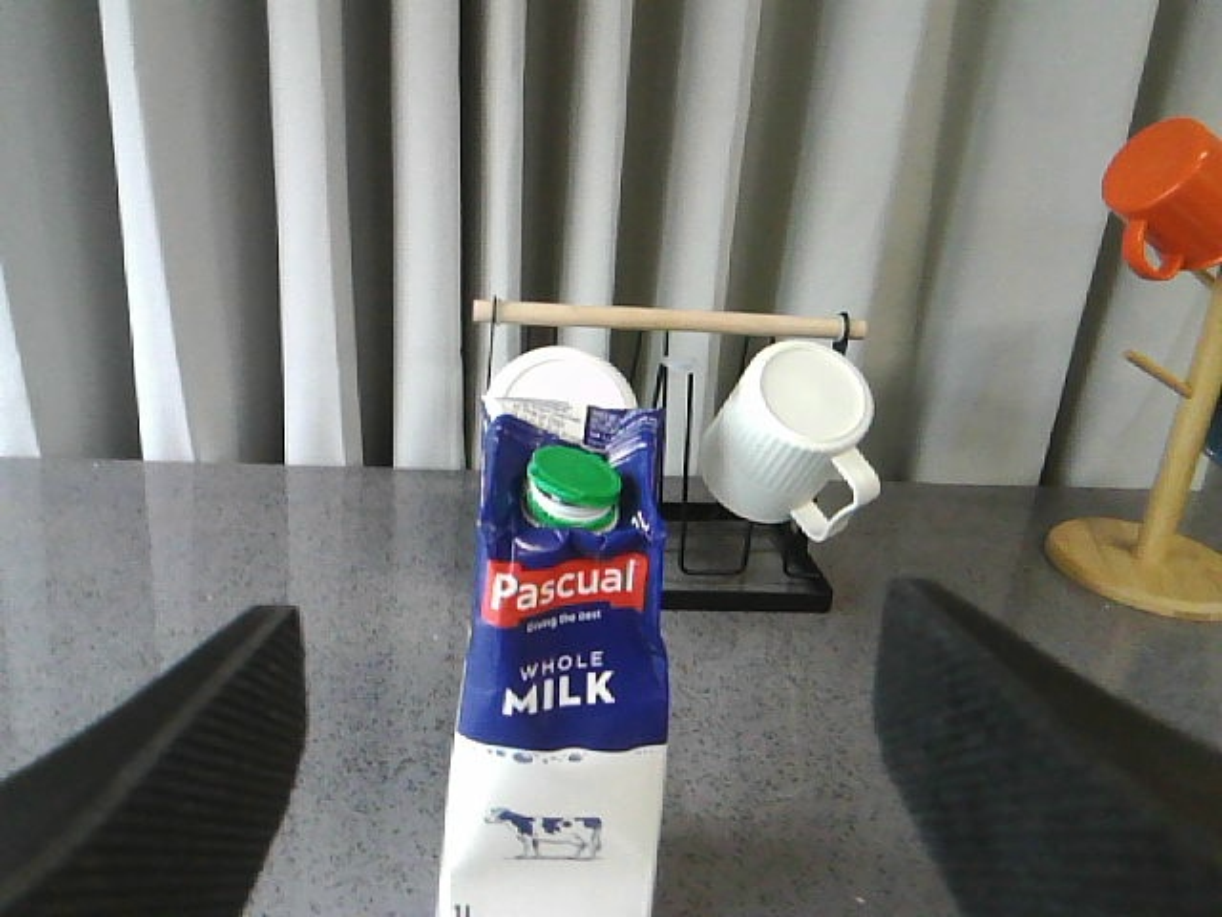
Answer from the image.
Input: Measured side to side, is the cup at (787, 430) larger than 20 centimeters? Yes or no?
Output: No.
